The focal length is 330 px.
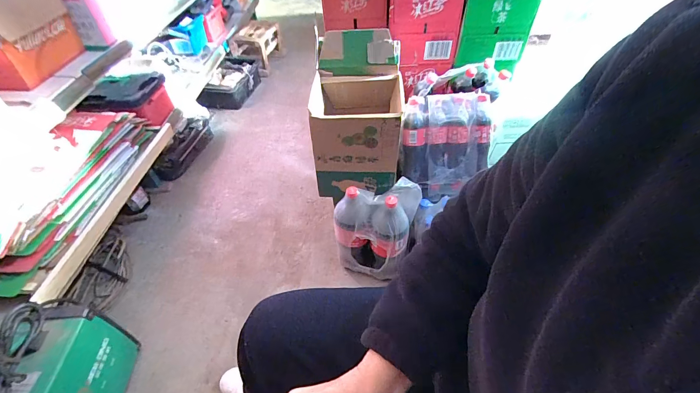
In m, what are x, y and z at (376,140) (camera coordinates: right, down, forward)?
(0.065, -0.138, 0.798)

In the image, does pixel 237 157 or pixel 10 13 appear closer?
pixel 10 13

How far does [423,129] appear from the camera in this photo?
88.1cm

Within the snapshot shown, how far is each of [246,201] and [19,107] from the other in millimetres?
674

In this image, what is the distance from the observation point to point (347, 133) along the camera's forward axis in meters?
0.79

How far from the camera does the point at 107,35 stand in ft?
3.52

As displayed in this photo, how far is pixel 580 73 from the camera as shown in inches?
75.08

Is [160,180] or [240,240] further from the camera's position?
[160,180]

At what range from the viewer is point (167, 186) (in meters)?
1.32

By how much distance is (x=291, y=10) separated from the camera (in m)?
2.33

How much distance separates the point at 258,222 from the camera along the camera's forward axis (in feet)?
3.93

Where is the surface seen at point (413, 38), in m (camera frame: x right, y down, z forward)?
(0.184, -0.459, 0.945)

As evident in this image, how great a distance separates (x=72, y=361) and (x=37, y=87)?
2.561ft

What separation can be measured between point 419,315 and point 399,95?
2.371 feet

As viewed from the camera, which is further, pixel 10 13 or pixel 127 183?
pixel 127 183

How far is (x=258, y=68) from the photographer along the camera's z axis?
71.62 inches

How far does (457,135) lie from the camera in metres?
0.89

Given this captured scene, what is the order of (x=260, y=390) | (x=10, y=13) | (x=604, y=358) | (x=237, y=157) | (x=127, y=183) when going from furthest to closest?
(x=237, y=157) → (x=127, y=183) → (x=10, y=13) → (x=260, y=390) → (x=604, y=358)

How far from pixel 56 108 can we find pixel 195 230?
529mm

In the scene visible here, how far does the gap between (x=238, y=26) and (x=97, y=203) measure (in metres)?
1.51

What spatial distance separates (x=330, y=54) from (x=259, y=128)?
2.797 feet

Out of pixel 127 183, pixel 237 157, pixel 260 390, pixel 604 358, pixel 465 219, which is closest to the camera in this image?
pixel 604 358

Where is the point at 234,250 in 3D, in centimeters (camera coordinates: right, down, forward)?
(-40.0, 18.8, 112.7)
